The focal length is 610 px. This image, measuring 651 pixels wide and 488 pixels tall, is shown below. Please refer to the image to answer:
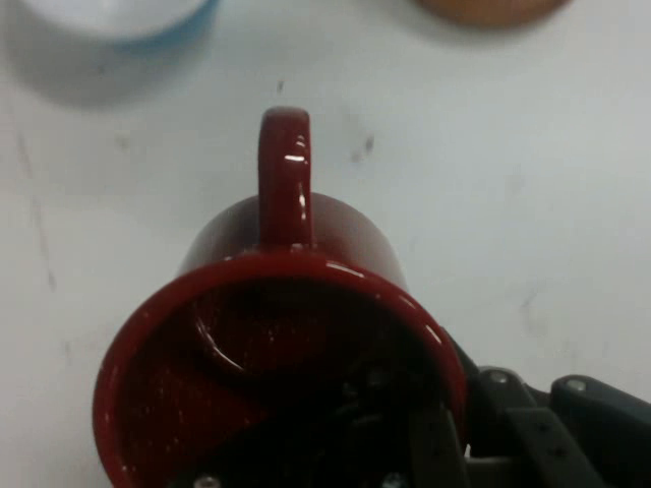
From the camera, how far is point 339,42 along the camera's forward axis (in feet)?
1.33

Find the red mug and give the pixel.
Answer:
(281,356)

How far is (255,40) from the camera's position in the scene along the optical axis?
0.41 m

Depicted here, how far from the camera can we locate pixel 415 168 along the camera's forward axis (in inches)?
15.53

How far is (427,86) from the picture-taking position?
1.312ft

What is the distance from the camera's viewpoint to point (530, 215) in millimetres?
388

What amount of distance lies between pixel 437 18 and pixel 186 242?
21.9 centimetres

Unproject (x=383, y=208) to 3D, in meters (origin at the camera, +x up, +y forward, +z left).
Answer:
(0.022, 0.393, -0.037)

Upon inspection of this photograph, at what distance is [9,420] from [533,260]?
1.126 ft

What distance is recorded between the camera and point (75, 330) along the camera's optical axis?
39.4 centimetres

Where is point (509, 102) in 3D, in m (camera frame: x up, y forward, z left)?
(0.091, 0.397, -0.117)

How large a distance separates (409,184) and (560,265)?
106 mm

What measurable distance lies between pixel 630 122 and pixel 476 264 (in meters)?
0.13

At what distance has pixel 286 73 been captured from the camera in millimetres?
405

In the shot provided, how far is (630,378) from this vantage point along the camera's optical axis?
1.235 feet
